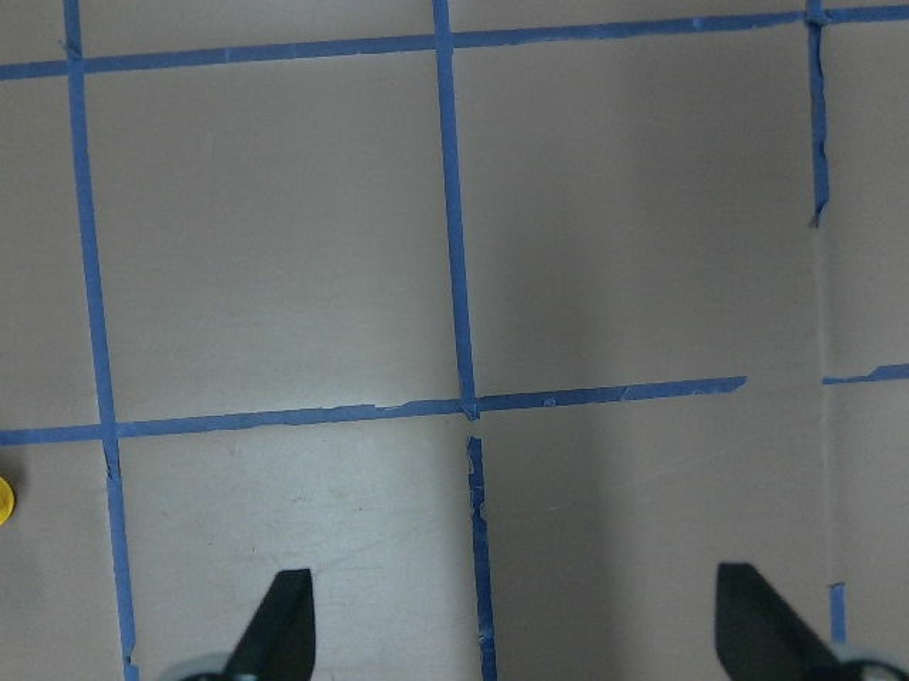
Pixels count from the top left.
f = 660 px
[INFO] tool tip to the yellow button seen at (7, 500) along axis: 26.1 cm
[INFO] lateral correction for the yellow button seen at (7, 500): Left
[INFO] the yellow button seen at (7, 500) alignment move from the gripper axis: Left by 31.0 cm, down by 7.6 cm
